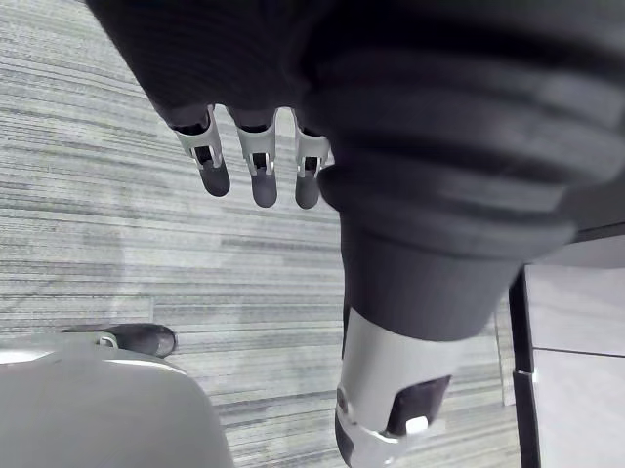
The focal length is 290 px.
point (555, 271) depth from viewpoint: 83.0 centimetres
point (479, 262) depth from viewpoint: 5.6 centimetres
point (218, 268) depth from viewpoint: 63.3 centimetres
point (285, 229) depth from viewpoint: 71.2 centimetres
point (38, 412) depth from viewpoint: 11.4 centimetres
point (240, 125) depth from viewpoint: 12.6 centimetres
